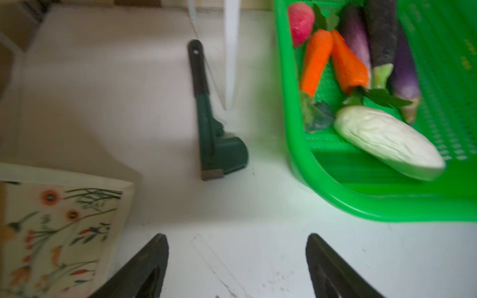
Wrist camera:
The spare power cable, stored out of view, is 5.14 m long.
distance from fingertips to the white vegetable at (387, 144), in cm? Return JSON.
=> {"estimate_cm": 21}
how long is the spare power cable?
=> The spare power cable is 5.14 m long.
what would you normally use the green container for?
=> Holding or carrying items
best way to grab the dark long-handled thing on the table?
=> By its long handle
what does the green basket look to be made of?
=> Plastic
